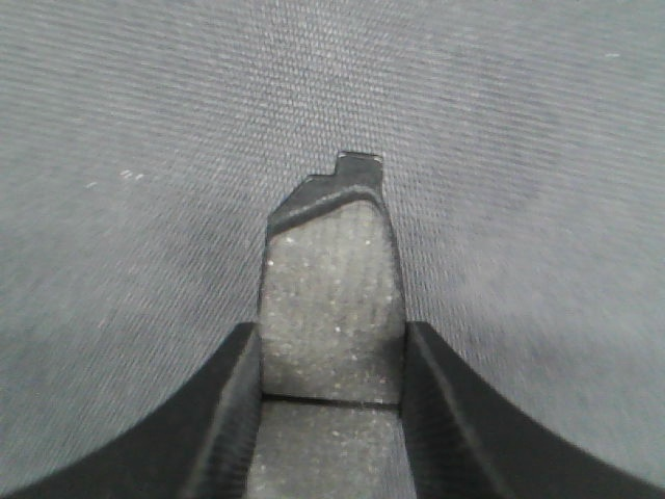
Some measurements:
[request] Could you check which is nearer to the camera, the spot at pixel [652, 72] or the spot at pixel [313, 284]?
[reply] spot at pixel [313, 284]
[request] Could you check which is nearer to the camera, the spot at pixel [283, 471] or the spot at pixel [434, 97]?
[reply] spot at pixel [283, 471]
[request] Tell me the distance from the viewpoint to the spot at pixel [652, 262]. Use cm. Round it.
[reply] 18
